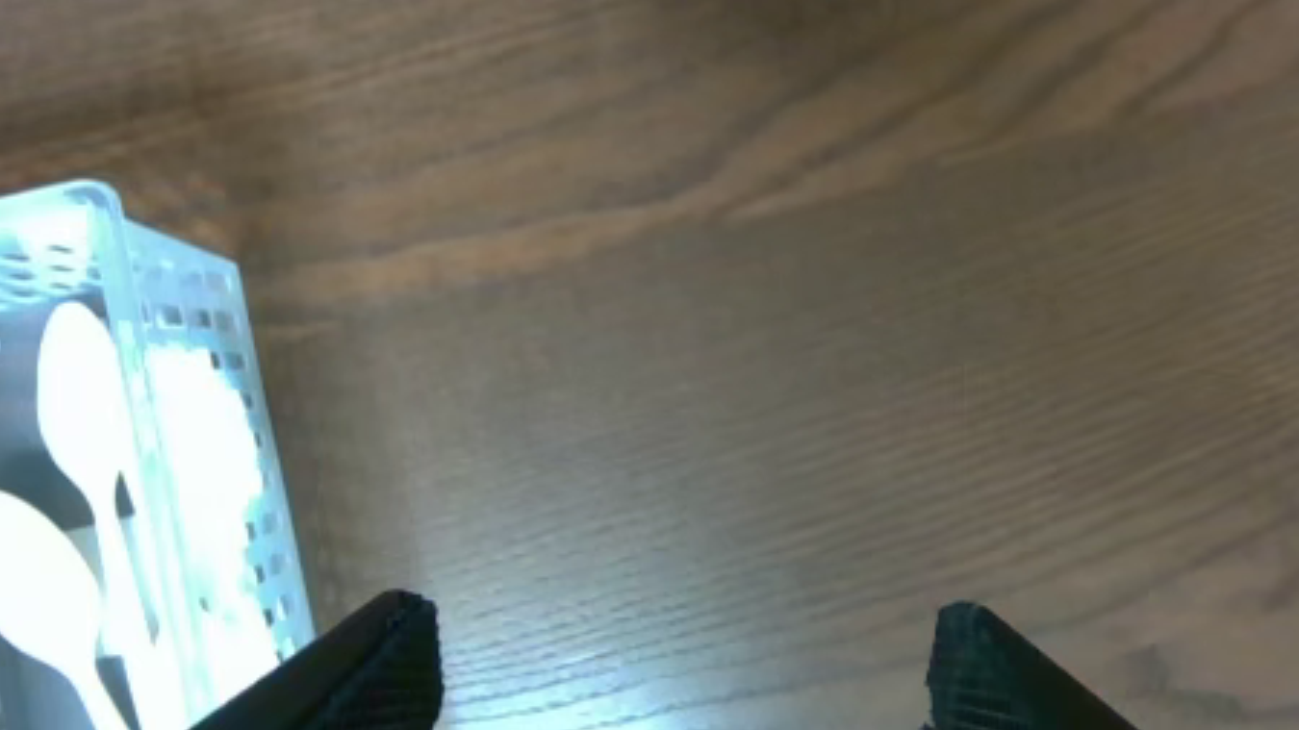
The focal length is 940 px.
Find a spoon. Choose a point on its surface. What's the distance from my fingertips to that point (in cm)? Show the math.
Where the fingertips would meet: pixel (676, 671), depth ≈ 9.5 cm
Spoon: pixel (24, 564), depth ≈ 30.4 cm
Ahead = object depth - fingertip depth = 30.4 - 9.5 = 20.9 cm
Right of the fingertips ≈ -21.4 cm
Down from the fingertips ≈ 4.3 cm
Total distance = sqrt(ahead^2 + right^2 + down^2) = sqrt(20.9^2 + (-21.4)^2 + 4.3^2) = 30.2 cm
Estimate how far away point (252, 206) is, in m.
0.329
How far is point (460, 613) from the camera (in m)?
0.324
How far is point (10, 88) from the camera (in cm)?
33.0
